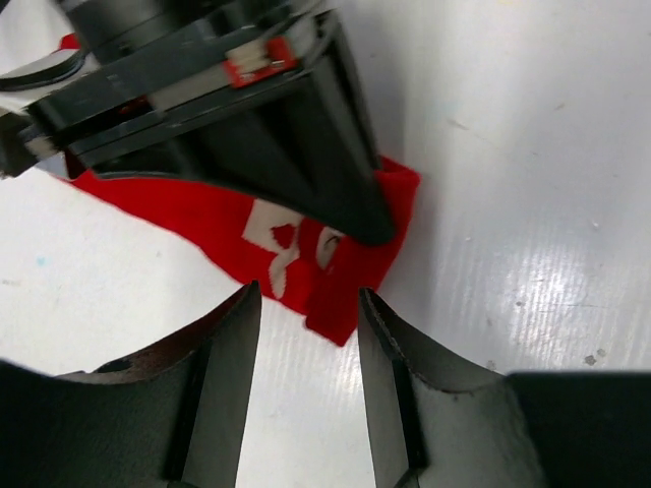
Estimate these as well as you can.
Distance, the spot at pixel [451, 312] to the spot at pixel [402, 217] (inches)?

1.9

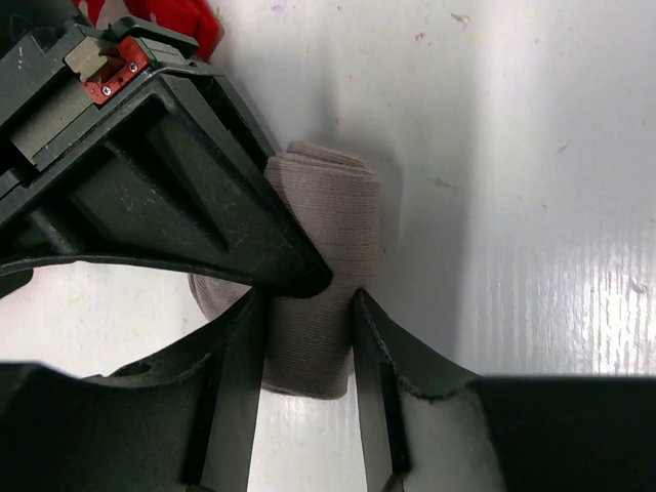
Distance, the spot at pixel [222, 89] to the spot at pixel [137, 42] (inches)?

1.6

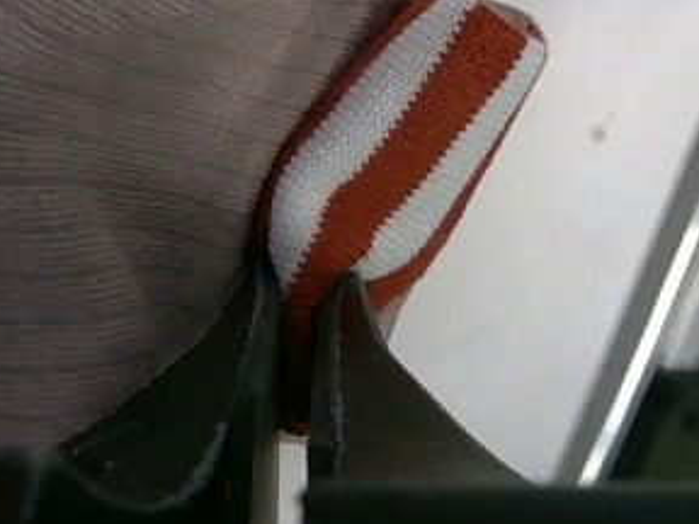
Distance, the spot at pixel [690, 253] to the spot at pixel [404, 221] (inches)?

6.0

